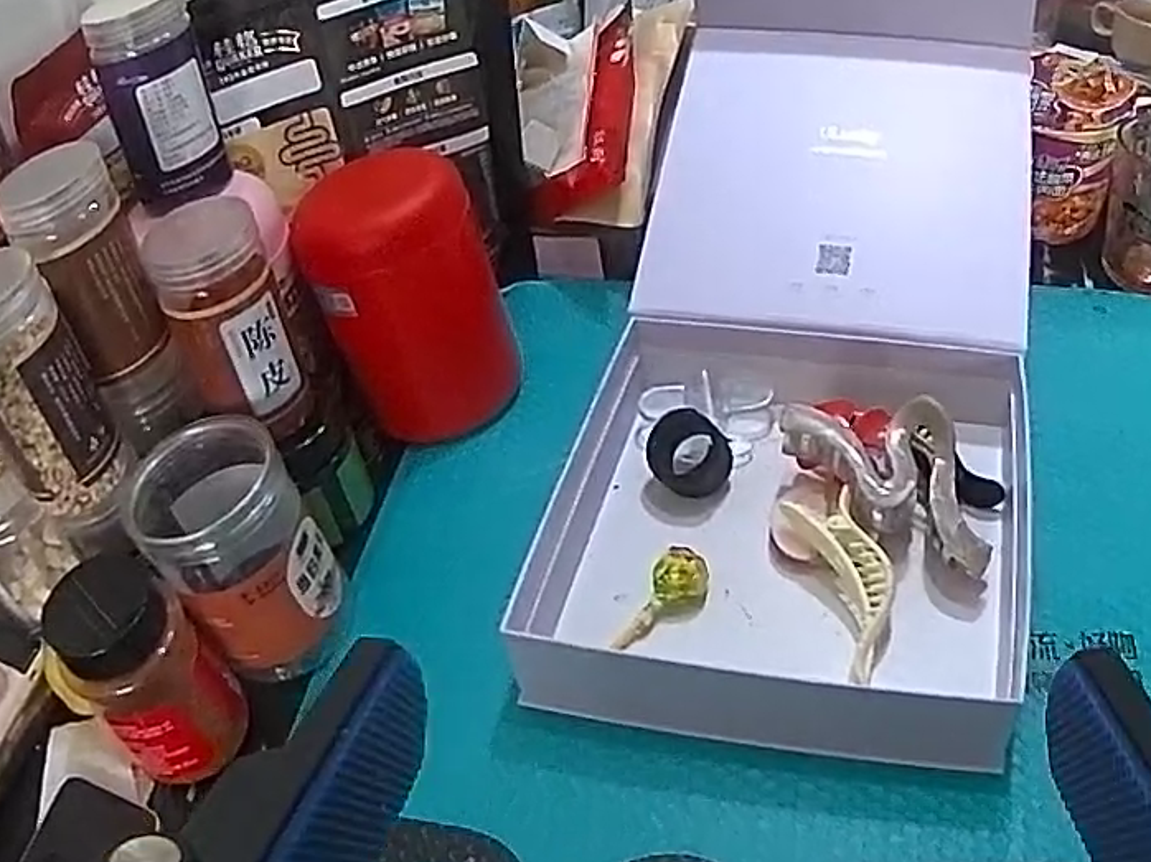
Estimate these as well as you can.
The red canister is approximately 3.8 inches in width.
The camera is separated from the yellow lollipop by 18.6 inches.
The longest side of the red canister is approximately 6.6 inches.
